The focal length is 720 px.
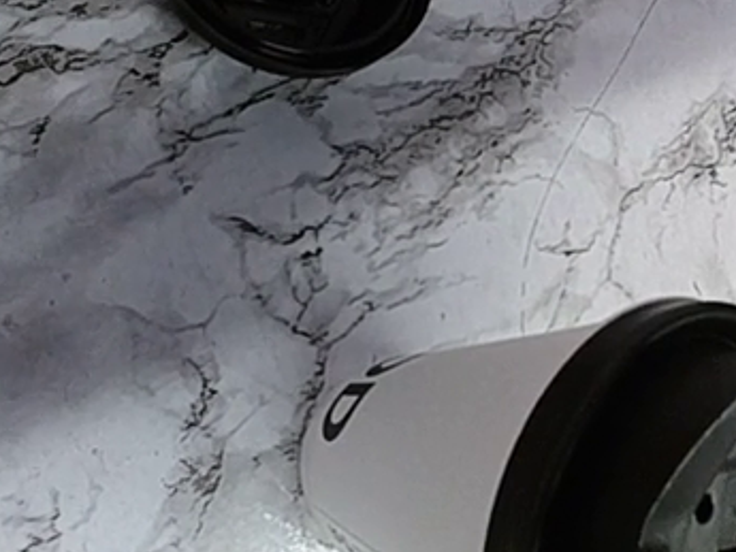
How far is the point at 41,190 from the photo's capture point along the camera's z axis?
0.574 ft

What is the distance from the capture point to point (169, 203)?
0.627 feet

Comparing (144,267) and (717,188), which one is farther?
(717,188)

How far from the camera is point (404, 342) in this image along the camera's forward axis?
222mm

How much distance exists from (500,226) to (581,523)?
157 millimetres

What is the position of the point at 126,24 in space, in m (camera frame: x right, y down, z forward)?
(-0.069, -0.069, 0.188)

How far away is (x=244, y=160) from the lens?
0.20m

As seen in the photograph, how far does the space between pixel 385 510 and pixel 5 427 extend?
3.90 inches

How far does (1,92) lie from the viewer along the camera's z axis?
17.0 cm

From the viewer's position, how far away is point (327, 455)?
0.18 metres

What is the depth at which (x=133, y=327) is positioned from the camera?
18.4 cm

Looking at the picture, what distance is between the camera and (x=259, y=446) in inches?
7.76

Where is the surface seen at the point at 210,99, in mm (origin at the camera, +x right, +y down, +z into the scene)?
(-46, -50, 198)

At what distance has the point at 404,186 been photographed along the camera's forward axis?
0.23 meters

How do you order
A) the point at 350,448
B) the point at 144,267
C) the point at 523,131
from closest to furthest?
1. the point at 350,448
2. the point at 144,267
3. the point at 523,131

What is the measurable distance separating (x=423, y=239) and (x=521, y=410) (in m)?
0.12

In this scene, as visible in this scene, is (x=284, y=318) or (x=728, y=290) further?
(x=728, y=290)

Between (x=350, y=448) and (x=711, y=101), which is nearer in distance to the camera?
(x=350, y=448)

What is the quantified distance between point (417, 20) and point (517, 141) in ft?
0.22

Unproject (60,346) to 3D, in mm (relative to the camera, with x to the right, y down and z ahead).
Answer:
(-79, 18, 174)

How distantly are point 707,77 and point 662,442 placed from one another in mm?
278

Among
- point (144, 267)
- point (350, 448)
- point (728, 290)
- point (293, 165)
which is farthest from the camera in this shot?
point (728, 290)

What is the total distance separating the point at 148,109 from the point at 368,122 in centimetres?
6.9
